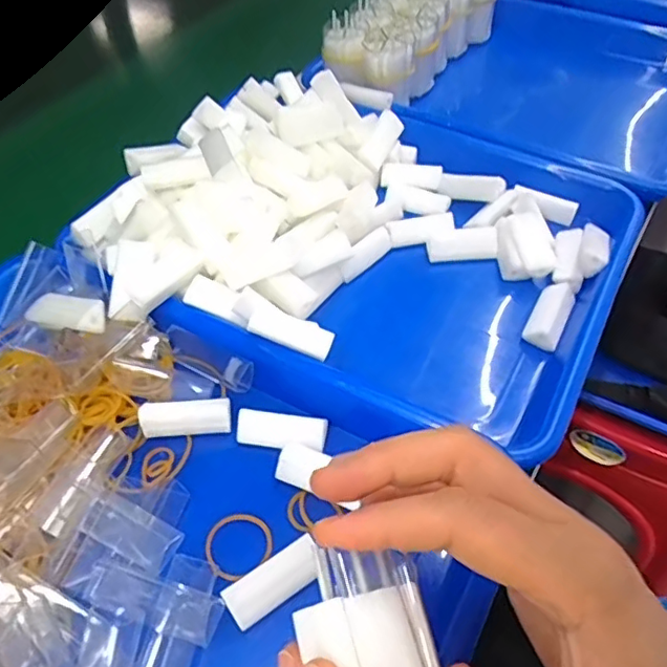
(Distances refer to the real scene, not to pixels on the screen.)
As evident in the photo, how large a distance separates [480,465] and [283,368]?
15.8cm

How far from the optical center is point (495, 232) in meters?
0.40

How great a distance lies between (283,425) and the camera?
31.0 centimetres

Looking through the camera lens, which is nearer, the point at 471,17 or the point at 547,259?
the point at 547,259

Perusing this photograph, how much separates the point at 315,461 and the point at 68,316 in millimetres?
151

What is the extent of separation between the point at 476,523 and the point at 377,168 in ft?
1.06

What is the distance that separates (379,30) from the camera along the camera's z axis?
1.604 feet

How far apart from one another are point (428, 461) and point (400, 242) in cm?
24.6

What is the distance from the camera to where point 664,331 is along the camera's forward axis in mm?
690

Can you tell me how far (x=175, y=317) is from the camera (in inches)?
13.55

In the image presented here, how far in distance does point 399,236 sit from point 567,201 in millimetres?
123

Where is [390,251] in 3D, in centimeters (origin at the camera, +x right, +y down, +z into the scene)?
(3.9, -5.6, 41.1)

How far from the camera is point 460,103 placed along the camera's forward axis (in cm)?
63.2

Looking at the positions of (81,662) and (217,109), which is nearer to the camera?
(81,662)

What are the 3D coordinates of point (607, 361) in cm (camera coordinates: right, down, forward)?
(32.0, 3.2, 70.0)

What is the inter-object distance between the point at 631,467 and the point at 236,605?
1.775ft

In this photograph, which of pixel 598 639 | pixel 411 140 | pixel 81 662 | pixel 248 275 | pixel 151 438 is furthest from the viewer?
pixel 411 140

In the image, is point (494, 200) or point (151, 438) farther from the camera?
point (494, 200)

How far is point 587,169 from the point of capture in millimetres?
431

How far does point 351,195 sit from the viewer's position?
0.41 m

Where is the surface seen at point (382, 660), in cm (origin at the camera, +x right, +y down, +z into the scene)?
(1.4, 9.3, 17.1)

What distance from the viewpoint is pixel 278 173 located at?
41.9 cm

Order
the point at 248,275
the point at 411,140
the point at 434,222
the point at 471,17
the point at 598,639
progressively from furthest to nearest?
the point at 471,17 > the point at 411,140 > the point at 434,222 > the point at 248,275 > the point at 598,639
